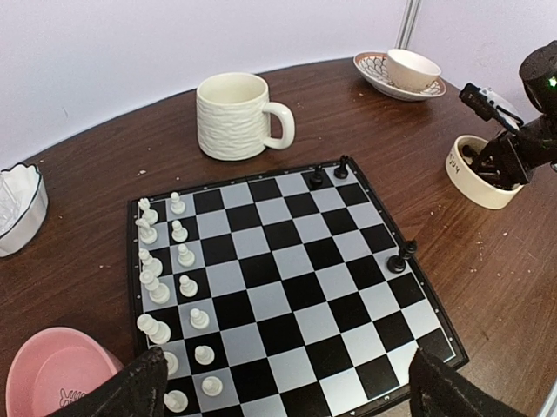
Query: Depth of the ribbed cream mug at pixel (x=233, y=115) from the viewer? Reply in plain English.
Result: From where the picture was taken, the ribbed cream mug at pixel (x=233, y=115) is about 0.320m away.
Query: The surface at (x=310, y=49) is further than the dark wood-grain table at pixel (x=487, y=287) by how much? Reply in plain English.
Result: Measured from the camera, the surface at (x=310, y=49) sits behind the dark wood-grain table at pixel (x=487, y=287) by 0.322m.
Query: Which object, the surface at (x=91, y=276) or the pink bowl at pixel (x=52, y=373), has more distance to the camera? Reply in plain English.
Result: Of the surface at (x=91, y=276) and the pink bowl at pixel (x=52, y=373), the one farther from the camera is the surface at (x=91, y=276).
